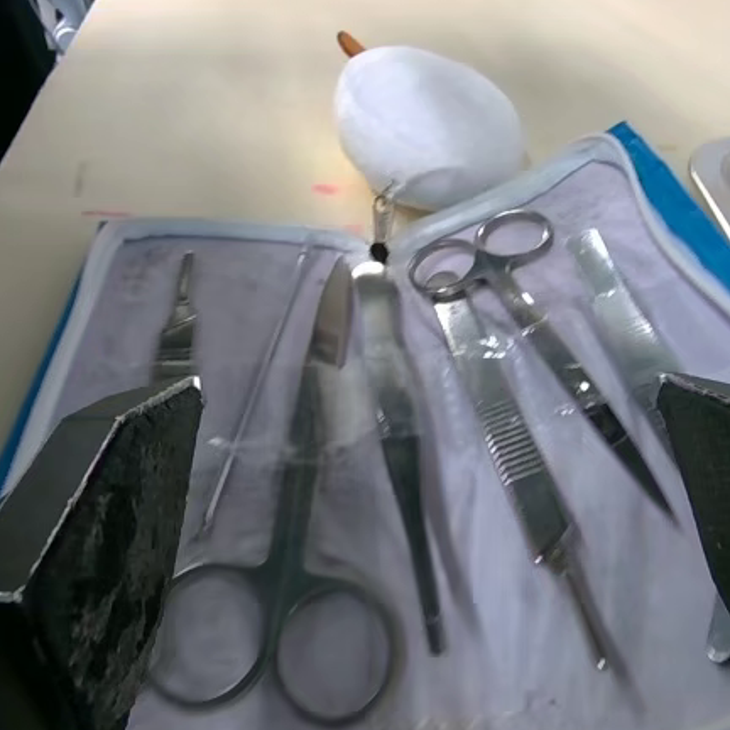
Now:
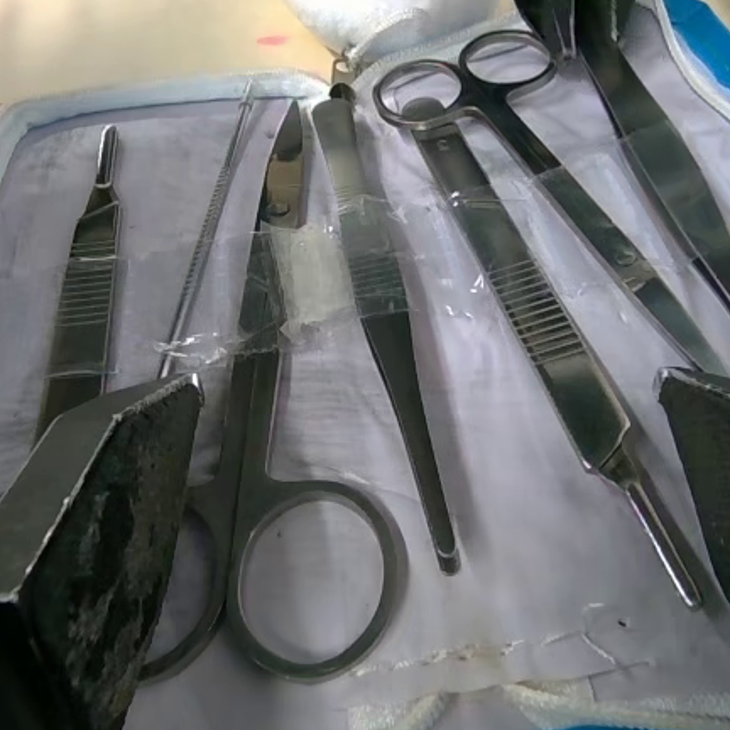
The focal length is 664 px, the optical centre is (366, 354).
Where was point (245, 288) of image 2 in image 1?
[295, 409]
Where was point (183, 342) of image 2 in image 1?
[243, 443]
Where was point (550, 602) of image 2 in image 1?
[506, 689]
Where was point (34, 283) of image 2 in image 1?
[126, 379]
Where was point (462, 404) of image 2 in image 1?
[455, 529]
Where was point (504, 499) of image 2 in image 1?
[480, 607]
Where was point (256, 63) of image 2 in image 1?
[312, 217]
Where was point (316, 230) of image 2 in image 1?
[353, 370]
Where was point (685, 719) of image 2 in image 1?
out of view
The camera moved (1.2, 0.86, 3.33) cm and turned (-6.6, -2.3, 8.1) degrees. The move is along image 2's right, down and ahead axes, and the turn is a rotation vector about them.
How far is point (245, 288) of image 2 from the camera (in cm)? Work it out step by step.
Same point in image 1: (295, 409)
Lens distortion: small
Corrected for the turn = (295, 409) rotated by (6.6, 2.3, -8.1) degrees = (325, 340)
Shift in x = 325 - 245 = 80 px
Pixels from centre = 325 - 366 = -41 px
Depth = (focal length * move right - pixels from centre * move ahead) / shift = (664 * 1.2 - (-41) * 3.33) / 80 = (796.8 - (-136.53)) / 80 = 933.33 / 80 = 11.7 cm
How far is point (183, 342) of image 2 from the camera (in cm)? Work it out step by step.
Same point in image 1: (243, 443)
Lens distortion: small
Corrected for the turn = (243, 443) rotated by (6.6, 2.3, -8.1) degrees = (280, 380)
Shift in x = 280 - 183 = 97 px
Pixels from centre = 280 - 366 = -86 px
Depth = (focal length * move right - pixels from centre * move ahead) / shift = (664 * 1.2 - (-86) * 3.33) / 97 = (796.8 - (-286.38)) / 97 = 1083.18 / 97 = 11.2 cm
